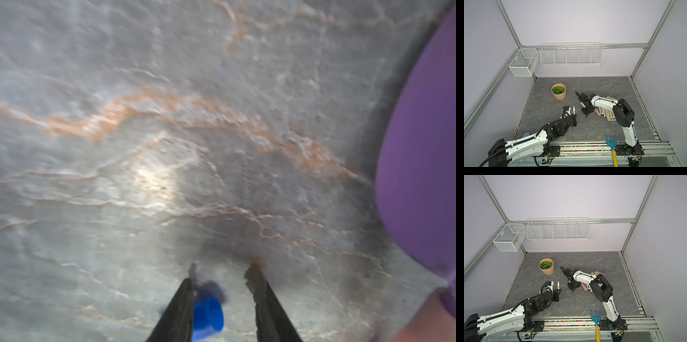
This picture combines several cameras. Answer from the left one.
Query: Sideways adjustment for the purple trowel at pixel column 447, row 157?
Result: Probably 6.4 centimeters right.
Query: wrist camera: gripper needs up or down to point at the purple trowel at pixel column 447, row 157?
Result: The gripper should go up.
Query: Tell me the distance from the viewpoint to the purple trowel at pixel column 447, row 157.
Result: The camera is 5.7 centimeters from the purple trowel at pixel column 447, row 157.
